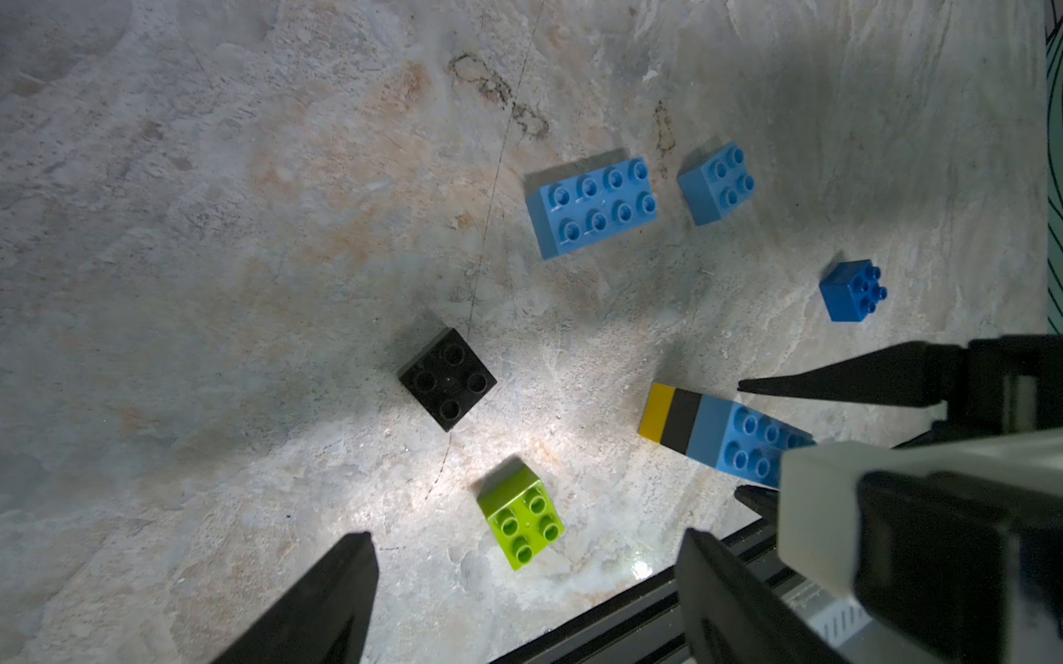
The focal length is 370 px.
1. If the black lego brick at pixel (x=688, y=399) drifted to the left in the image and the small black square brick at pixel (x=444, y=377) didn't move, would the two get closer horizontally?
yes
2. If a caption for this image read 'the small black square brick at pixel (x=444, y=377) is on the left, the black lego brick at pixel (x=688, y=399) is on the right', would the caption contain an error?
no
